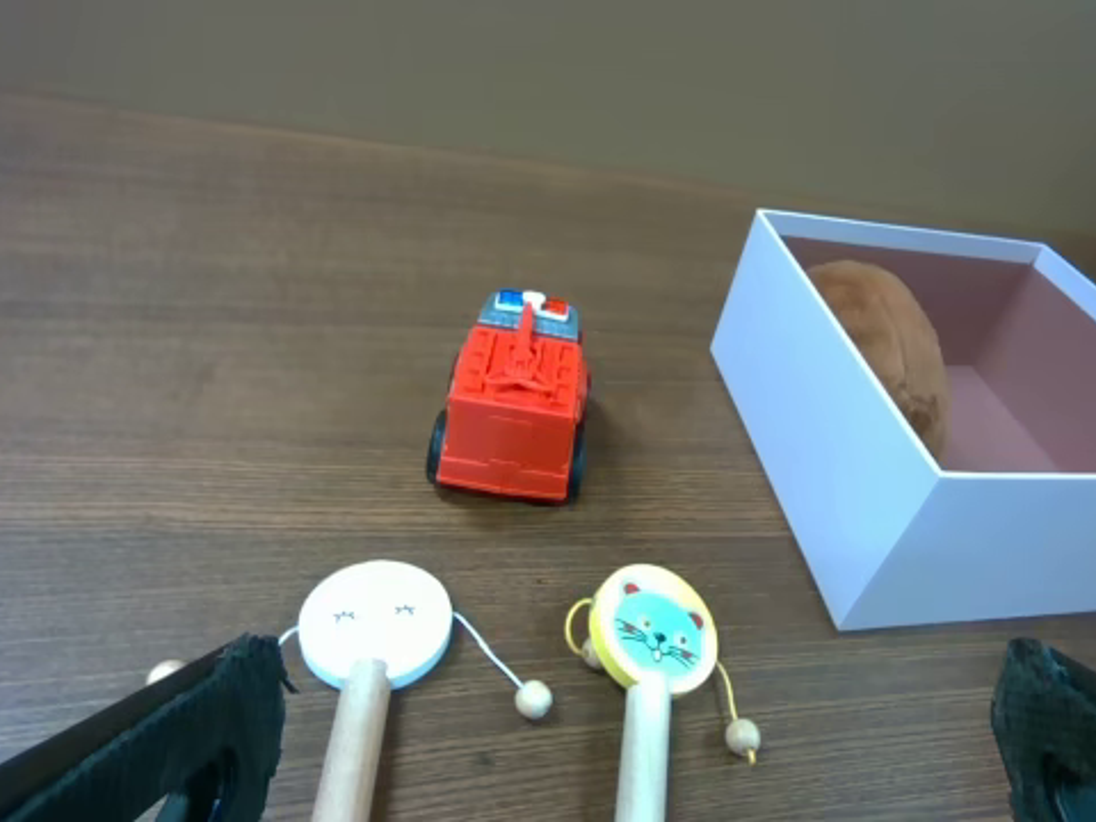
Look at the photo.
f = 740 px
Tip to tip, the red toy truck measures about 0.082m.
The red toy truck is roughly 0.050m across.
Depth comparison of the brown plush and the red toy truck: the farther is the brown plush.
